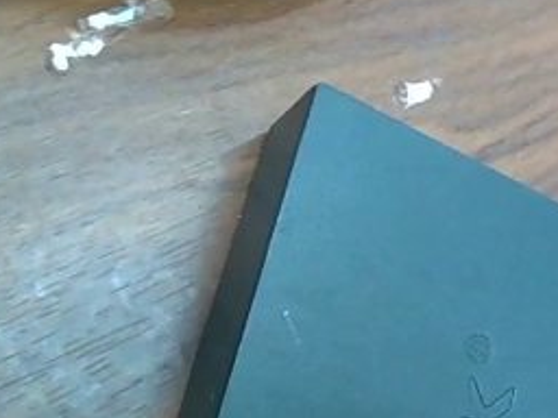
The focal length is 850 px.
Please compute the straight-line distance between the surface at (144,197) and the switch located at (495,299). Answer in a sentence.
The 3D distance between the surface at (144,197) and the switch located at (495,299) comes to 0.070 meters.
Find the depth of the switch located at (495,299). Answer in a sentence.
From the viewpoint of this photo, the switch located at (495,299) is 0.159 meters away.
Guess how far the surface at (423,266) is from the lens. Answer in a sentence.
In this image, the depth of the surface at (423,266) is roughly 0.155 meters.
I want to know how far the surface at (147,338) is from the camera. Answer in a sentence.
The camera is separated from the surface at (147,338) by 0.158 meters.
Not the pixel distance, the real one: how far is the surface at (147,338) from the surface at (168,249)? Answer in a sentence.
The direct distance between the surface at (147,338) and the surface at (168,249) works out to 0.018 meters.
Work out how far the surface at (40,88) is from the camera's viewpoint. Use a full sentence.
The camera's distance to the surface at (40,88) comes out to 0.164 meters.
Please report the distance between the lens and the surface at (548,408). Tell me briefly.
The depth of the surface at (548,408) is 0.156 meters.
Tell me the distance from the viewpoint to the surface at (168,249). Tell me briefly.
The surface at (168,249) is at a depth of 0.164 meters.
